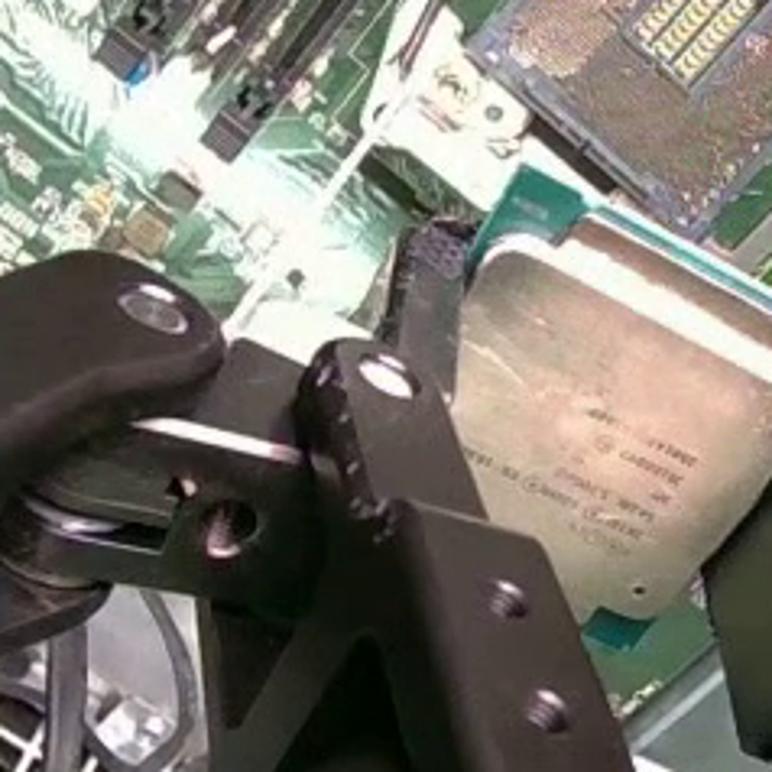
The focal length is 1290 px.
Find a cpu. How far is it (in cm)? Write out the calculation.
Position in the image: (634, 423)
Opposite edges: (469, 284), (751, 507)
Size in pixels = √((751 - 469)² + (507 - 284)²) = 360 px
True size ≈ 4.2 cm
Depth = focal length · true size / size in pixels = 1290 · 4.2 / 360 = 15.1 cm
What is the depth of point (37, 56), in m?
0.218
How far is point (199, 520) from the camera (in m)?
0.110
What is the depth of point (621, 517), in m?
0.152
